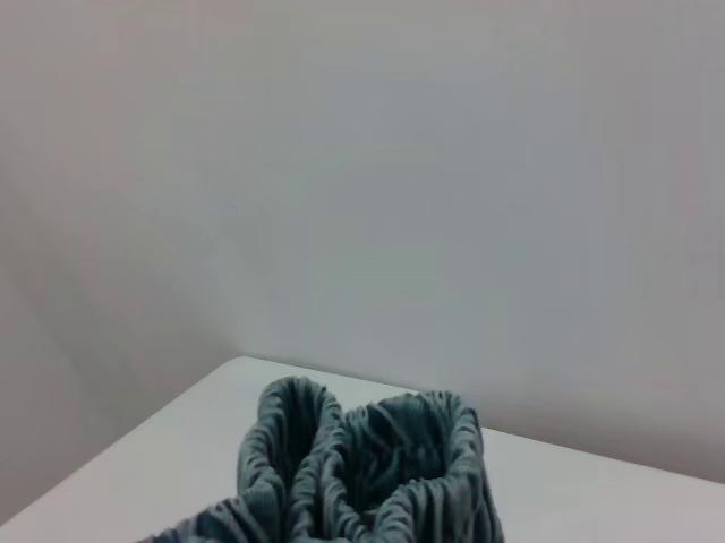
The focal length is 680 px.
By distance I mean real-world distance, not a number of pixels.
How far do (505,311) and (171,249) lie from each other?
1.349ft

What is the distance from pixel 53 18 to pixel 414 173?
395mm

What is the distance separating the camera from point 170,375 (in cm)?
96.4

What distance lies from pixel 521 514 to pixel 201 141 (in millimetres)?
384

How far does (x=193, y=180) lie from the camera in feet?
2.055

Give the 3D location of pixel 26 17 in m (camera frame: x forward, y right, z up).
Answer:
(0.650, -0.323, 0.241)

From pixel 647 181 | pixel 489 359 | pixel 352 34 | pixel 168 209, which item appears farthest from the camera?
pixel 168 209

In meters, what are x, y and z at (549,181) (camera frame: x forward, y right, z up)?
(0.376, 0.098, 0.050)

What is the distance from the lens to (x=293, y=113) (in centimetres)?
48.5

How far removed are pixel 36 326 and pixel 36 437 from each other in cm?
15.7

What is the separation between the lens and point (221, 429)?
0.684m

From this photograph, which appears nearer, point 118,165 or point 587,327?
point 587,327

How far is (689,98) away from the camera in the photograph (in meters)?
0.305

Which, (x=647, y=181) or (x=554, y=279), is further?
(x=554, y=279)

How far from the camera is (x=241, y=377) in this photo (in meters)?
0.779

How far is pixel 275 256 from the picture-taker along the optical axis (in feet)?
2.001

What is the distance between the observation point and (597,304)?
40.4 cm
